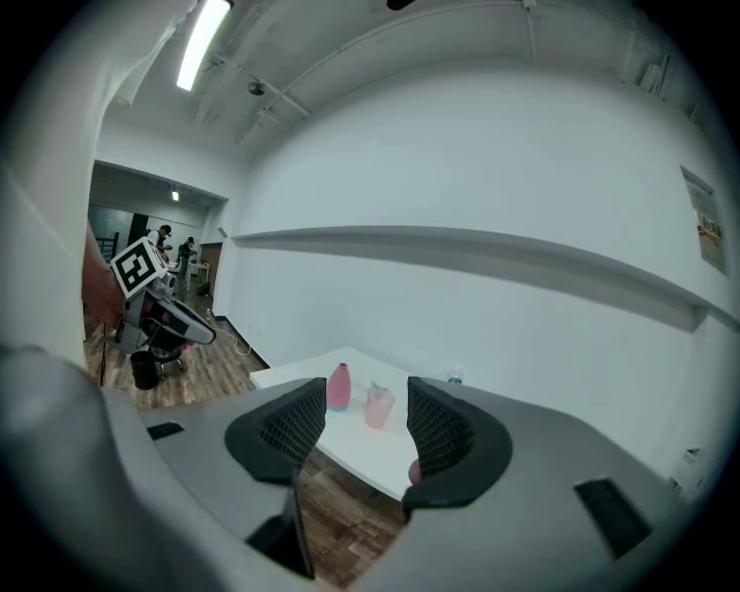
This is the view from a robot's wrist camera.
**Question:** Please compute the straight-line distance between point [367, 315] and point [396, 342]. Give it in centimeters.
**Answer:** 24cm.

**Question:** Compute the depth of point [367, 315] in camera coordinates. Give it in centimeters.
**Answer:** 106cm.

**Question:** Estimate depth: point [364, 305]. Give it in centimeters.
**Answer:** 107cm.

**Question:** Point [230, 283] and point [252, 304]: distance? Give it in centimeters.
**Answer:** 120cm.

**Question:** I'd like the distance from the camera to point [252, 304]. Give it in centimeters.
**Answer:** 203cm.

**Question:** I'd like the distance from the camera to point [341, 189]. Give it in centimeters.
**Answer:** 107cm.

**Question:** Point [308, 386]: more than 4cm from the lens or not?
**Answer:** Yes.

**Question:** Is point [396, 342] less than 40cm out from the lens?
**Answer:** No.

